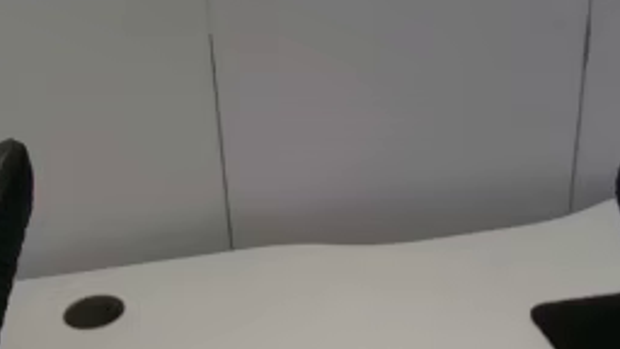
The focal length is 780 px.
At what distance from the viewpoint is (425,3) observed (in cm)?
82.1

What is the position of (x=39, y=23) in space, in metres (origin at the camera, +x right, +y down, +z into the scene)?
(-0.262, -0.147, 0.747)

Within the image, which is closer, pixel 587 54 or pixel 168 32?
pixel 168 32

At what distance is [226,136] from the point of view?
2.740 ft

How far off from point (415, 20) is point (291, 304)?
0.320 m

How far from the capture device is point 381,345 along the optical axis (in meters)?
0.683

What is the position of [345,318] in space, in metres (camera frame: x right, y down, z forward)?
(0.031, 0.133, 0.721)

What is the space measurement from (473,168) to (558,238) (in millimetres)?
124

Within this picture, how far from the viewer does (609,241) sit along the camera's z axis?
0.835 meters

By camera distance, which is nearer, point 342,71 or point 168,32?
point 168,32

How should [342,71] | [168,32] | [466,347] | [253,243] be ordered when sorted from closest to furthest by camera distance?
[466,347], [168,32], [342,71], [253,243]

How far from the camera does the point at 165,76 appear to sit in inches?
31.31

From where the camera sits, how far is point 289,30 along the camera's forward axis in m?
0.803

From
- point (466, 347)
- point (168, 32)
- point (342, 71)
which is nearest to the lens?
point (466, 347)

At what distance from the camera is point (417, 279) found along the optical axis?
77.9cm

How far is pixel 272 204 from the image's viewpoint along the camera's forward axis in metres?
0.877

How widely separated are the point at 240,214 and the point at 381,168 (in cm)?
16.5

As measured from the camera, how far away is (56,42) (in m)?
0.758

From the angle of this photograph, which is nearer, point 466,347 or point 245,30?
point 466,347

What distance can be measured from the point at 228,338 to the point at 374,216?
267mm

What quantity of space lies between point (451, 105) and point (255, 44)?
22.8 centimetres

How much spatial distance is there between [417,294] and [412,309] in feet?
0.083

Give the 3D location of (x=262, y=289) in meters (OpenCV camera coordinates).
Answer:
(-0.048, 0.115, 0.777)
